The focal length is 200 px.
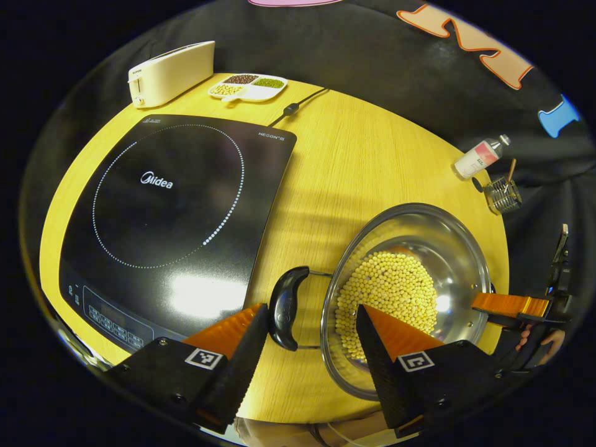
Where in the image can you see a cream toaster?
(169,71)

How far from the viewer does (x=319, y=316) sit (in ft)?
0.624

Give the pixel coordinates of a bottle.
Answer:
(479,158)

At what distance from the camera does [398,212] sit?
0.166 m

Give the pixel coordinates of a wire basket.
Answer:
[503,194]

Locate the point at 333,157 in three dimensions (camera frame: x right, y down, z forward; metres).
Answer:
(0.053, -0.115, 0.283)

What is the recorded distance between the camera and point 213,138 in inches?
7.98

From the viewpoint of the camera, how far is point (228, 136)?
207 millimetres

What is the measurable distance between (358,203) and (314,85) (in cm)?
36.9

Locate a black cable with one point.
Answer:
[296, 107]

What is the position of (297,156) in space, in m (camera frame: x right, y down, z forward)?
(-0.003, -0.108, 0.269)

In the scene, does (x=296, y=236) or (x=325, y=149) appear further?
(x=325, y=149)

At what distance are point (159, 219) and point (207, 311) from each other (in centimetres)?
10.6

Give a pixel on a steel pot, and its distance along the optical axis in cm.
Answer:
(457,248), 19.2 cm

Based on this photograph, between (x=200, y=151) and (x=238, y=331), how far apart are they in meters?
0.205

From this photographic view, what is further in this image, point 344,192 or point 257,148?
point 344,192

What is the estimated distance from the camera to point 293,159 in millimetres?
267

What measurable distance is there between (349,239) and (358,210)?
4.9 centimetres

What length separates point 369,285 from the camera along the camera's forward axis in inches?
8.21

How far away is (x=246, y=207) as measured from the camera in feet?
0.597

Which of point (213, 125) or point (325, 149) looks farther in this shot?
point (325, 149)

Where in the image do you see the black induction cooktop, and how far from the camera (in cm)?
(166, 205), 16.5 cm

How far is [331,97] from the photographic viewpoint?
1.180 ft
